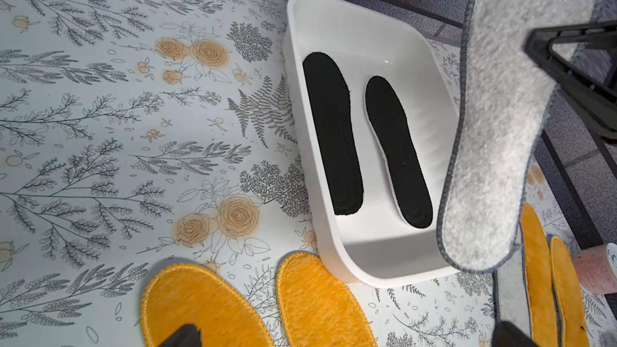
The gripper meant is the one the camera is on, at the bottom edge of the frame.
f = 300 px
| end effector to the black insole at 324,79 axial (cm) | 36 |
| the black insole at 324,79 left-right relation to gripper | left |
